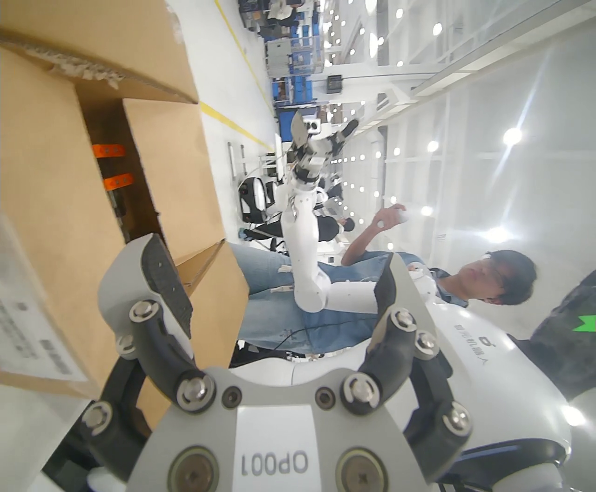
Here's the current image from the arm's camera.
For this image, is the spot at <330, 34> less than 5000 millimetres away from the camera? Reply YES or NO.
NO
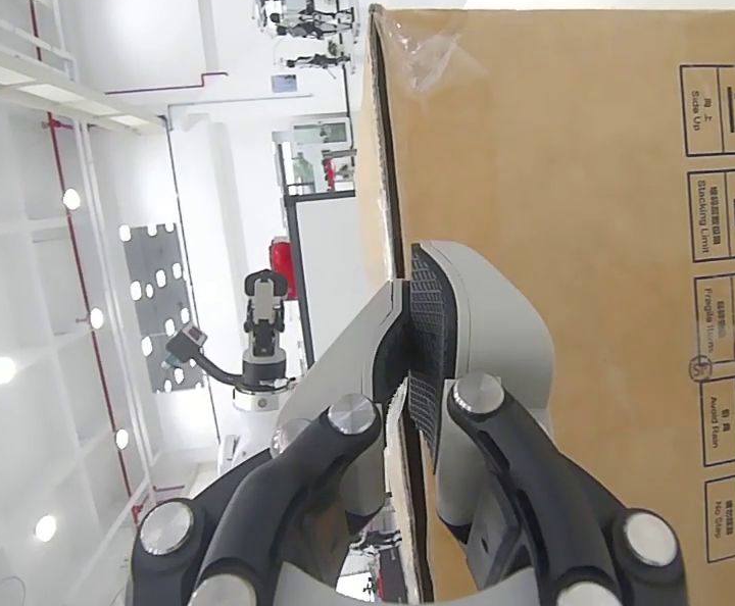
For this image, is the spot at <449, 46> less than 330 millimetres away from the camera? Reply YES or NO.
YES
